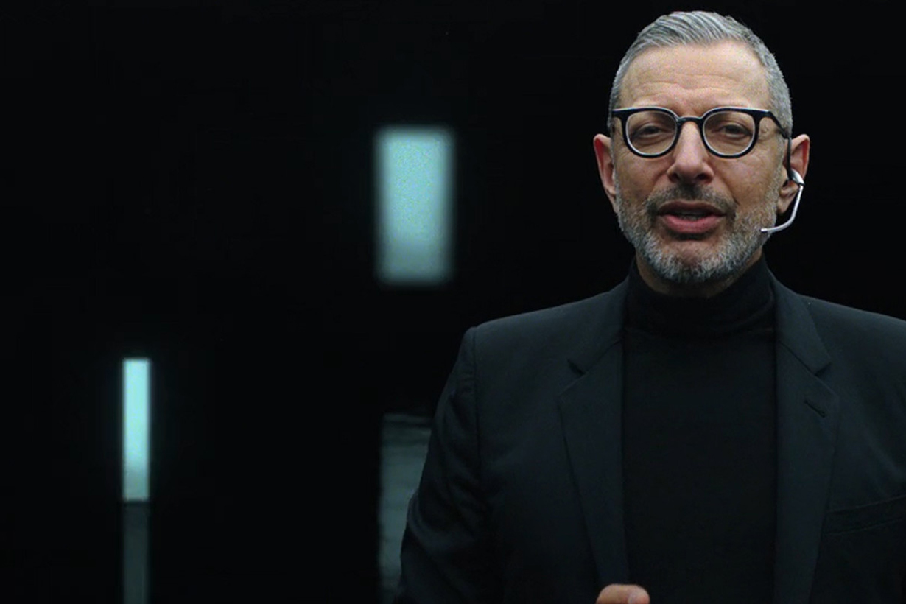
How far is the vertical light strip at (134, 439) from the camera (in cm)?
439.5
